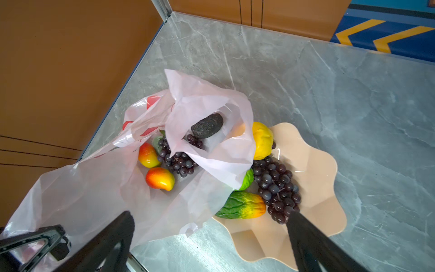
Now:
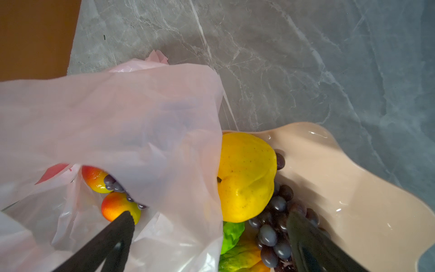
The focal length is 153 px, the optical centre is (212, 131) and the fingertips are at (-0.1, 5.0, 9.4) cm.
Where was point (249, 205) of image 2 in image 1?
[264, 145]
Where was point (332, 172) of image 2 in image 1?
[298, 150]
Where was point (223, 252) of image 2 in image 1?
[243, 185]
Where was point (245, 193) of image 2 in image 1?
[263, 139]
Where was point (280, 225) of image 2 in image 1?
[273, 175]
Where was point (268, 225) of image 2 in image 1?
[267, 174]
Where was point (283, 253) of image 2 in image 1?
[274, 190]
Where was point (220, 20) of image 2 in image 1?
[243, 75]
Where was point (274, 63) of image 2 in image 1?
[271, 100]
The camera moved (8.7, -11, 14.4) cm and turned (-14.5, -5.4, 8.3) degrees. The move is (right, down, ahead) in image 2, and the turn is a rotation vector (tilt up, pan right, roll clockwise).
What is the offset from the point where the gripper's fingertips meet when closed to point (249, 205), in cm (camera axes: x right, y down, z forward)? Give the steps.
Match in image 1: (264, 145)
Lens distortion: small
Without the rotation = (264, 145) rotated by (14.5, 5.4, -8.3) degrees = (280, 97)
Disparity in y = 97 − 205 = -108 px
Pixels from centre = 97 − 131 = -34 px
Depth = (focal length × move down − pixels from centre × move ahead) / disparity = (153 × (-11) − (-34) × 14.4) / (-108) = (-1683 − (-489.6)) / (-108) = -1193.4 / (-108) = 11.1 cm
Right of the camera ≈ 2.7 cm
Down from the camera ≈ 5.0 cm
Offset = (right, down, depth) − fingertips = (2.7, 5.0, 11.1) − (-0.1, 5.0, 9.4) = (2.8, 0.0, 1.7) cm
Is that point where the fingertips would close? maybe
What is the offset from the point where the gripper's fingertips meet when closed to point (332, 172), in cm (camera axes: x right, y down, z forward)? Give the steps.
Match in image 1: (298, 150)
Lens distortion: small
Without the rotation = (298, 150) rotated by (14.5, 5.4, -8.3) degrees = (318, 96)
Disparity in y = 96 − 172 = -76 px
Pixels from centre = 96 − 131 = -35 px
Depth = (focal length × move down − pixels from centre × move ahead) / disparity = (153 × (-11) − (-35) × 14.4) / (-76) = (-1683 − (-504)) / (-76) = -1179 / (-76) = 15.5 cm
Right of the camera ≈ 12.2 cm
Down from the camera ≈ 3.9 cm
Offset = (right, down, depth) − fingertips = (12.2, 3.9, 15.5) − (-0.1, 5.0, 9.4) = (12.3, -1.1, 6.1) cm
Is that point where the fingertips would close? no
